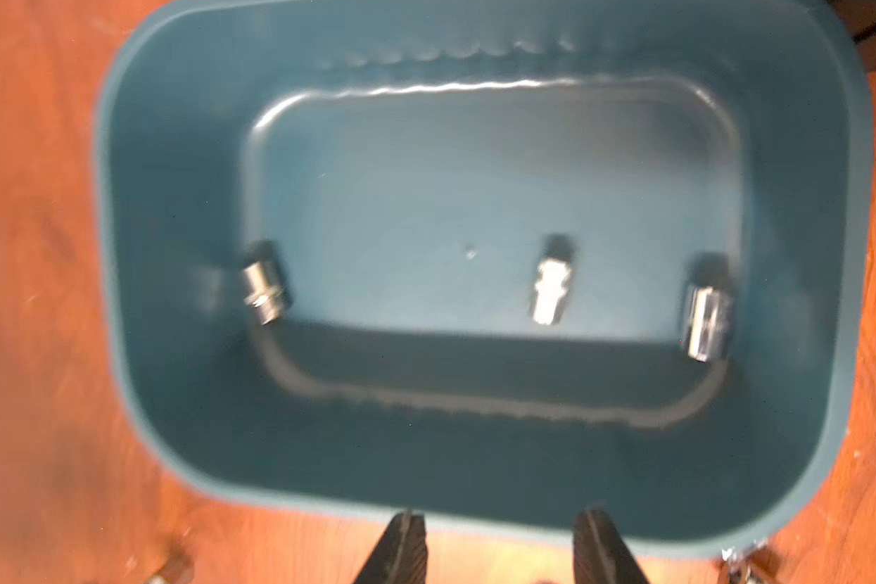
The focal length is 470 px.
Estimate the straight-line distance from the gripper tips to the small socket at pixel (170, 580). Answer: Around 262 millimetres.
The teal storage box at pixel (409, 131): lateral and vertical shift needed to align the TCP? Answer: Left 46 millimetres, up 47 millimetres.
how far forward along the gripper's pointing direction is the teal storage box relative to the finger tips Answer: Around 151 millimetres.
